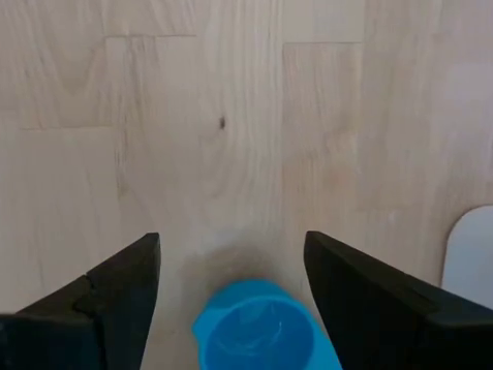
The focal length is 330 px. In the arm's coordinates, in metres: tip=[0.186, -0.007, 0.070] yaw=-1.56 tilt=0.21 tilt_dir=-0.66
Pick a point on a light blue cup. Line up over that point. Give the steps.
Light blue cup: pixel (257, 334)
Spot straight below the gripper: (199, 193)
Gap right in the picture ≈ 0.036 m
Gap up in the picture ≈ -0.090 m
Picture right, in the arm's axes = (cos(yaw), sin(yaw)) = (cos(-1.56), sin(-1.56)) = (0.011, -1.000)
Picture up, in the arm's axes = (-sin(yaw), cos(yaw)) = (1.000, 0.011)
Move = gap right × picture right + gap up × picture up = 0.036 × (0.011, -1.000) + (-0.090) × (1.000, 0.011) = (-0.090, -0.037) m
Goal = tip + move = (0.186, -0.007) + (-0.090, -0.037) = (0.096, -0.044) m
Length of the move = √((-0.090)² + (-0.037)²) = 0.097 m
Already lined up (within 0.02 m)? 0.097 ≥ 0.02, so no
